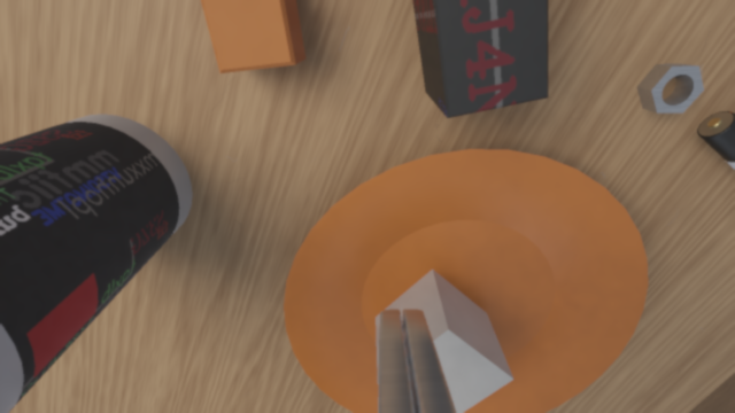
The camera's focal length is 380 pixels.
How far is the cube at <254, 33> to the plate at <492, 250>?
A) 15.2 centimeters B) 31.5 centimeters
A
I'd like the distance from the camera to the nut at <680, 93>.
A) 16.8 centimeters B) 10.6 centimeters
A
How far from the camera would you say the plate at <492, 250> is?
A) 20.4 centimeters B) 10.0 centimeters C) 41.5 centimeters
A
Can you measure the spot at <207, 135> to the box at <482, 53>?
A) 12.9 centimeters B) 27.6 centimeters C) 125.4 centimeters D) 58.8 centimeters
A
